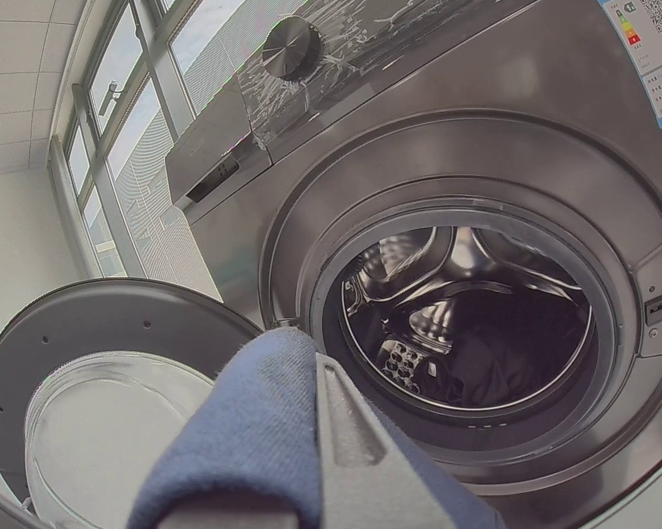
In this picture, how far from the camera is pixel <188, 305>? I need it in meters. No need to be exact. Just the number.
0.31
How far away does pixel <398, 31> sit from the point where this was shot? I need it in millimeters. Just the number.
164
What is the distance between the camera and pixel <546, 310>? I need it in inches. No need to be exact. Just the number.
17
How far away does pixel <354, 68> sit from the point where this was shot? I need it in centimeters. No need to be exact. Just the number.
19
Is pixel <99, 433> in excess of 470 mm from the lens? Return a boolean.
false
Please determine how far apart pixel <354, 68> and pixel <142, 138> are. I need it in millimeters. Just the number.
2172
